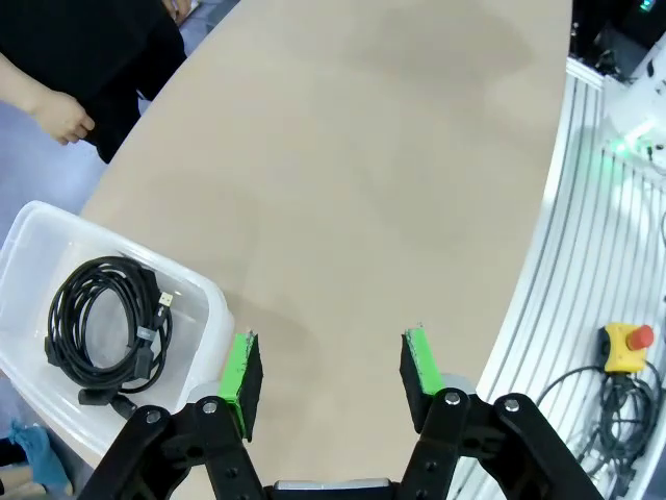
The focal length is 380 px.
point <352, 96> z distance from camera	50.8 centimeters
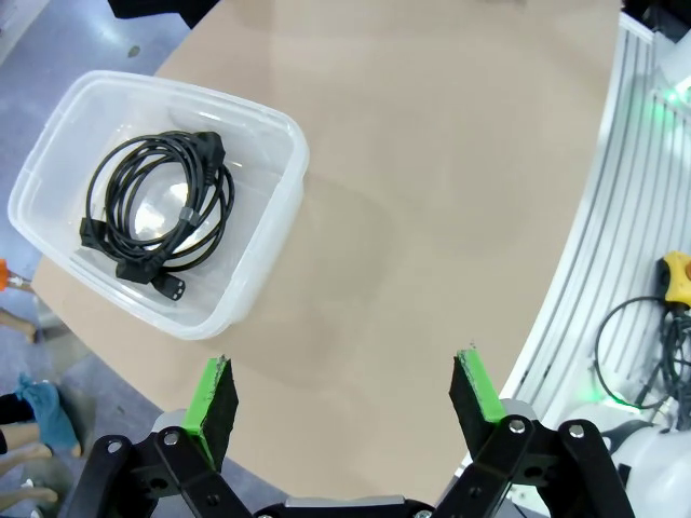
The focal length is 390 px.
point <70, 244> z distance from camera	40.8 centimeters
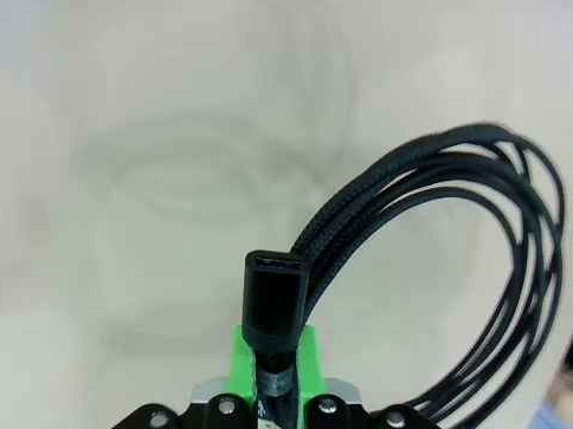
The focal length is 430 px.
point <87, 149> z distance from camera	21.7 centimeters
